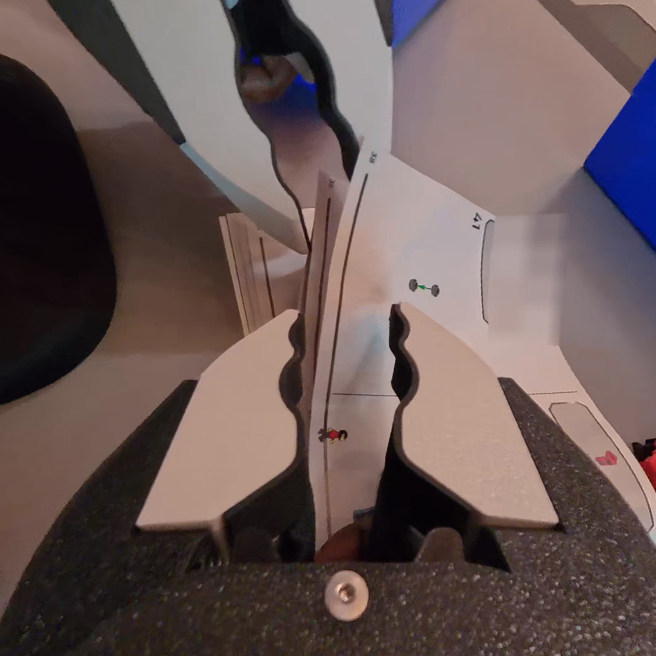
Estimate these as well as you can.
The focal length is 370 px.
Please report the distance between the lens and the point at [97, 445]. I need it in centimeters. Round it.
~14cm
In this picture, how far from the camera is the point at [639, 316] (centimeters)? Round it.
~21cm
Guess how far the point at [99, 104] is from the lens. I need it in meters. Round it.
~0.22m
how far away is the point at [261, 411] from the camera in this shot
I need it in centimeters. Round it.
~8cm
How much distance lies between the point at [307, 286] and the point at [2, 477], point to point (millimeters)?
~126mm
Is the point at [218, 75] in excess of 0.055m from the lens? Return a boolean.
true
